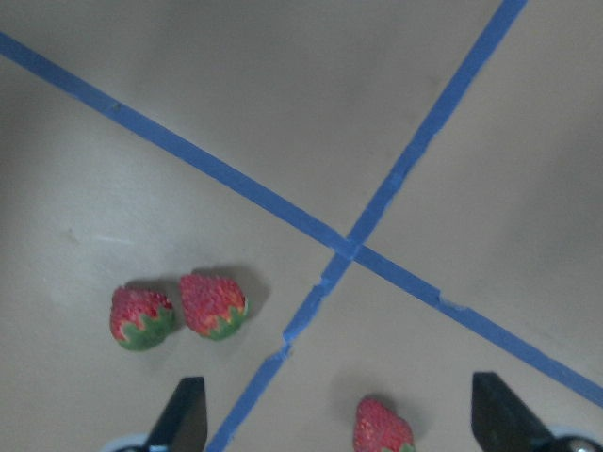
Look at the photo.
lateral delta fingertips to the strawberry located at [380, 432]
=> 0.027 m to the right, more or less.
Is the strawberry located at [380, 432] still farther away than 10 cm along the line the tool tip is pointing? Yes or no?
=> No
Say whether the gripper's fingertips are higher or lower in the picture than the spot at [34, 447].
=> The gripper's fingertips are higher in the picture.
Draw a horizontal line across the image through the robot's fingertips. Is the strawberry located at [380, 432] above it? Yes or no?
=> No.
